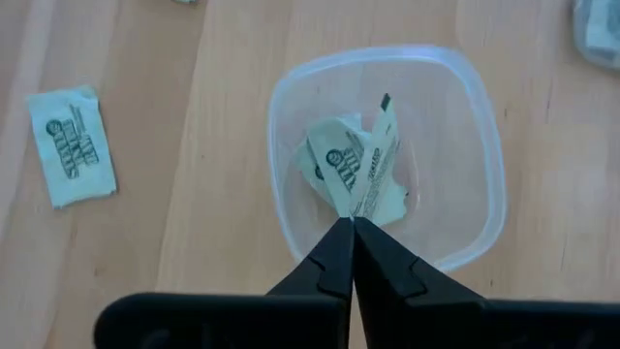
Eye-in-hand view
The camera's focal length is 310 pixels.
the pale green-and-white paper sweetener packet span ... 6.0 centimetres
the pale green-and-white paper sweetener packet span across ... 3.5 centimetres
